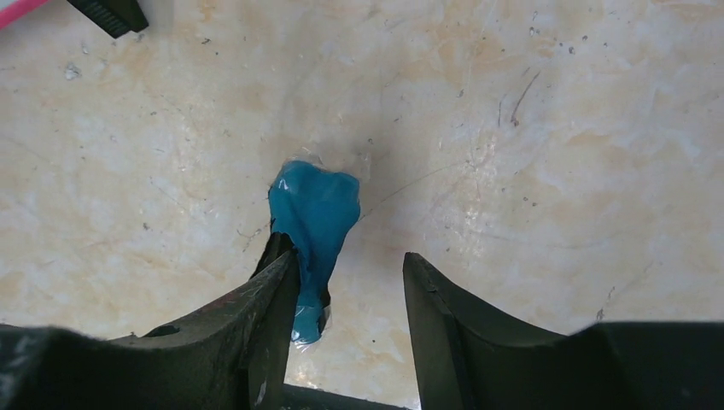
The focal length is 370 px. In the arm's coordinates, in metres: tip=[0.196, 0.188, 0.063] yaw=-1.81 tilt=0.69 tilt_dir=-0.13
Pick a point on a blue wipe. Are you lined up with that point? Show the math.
Blue wipe: at (314, 208)
Going straight down, the gripper lands at: (363, 225)
Error right in the picture ≈ -0.015 m
Error up in the picture ≈ 0.021 m
Picture right, in the arm's axes = (cos(yaw), sin(yaw)) = (cos(-1.81), sin(-1.81)) = (-0.237, -0.972)
Picture up, in the arm's axes = (-sin(yaw), cos(yaw)) = (0.972, -0.237)
Move = error right × picture right + error up × picture up = -0.015 × (-0.237, -0.972) + 0.021 × (0.972, -0.237) = (0.024, 0.010) m
New position = tip + move = (0.196, 0.188) + (0.024, 0.010) = (0.220, 0.198) m
Length of the move = √(0.024² + 0.010²) = 0.026 m
Lined up (within 0.02 m)? 0.026 ≥ 0.02, so no
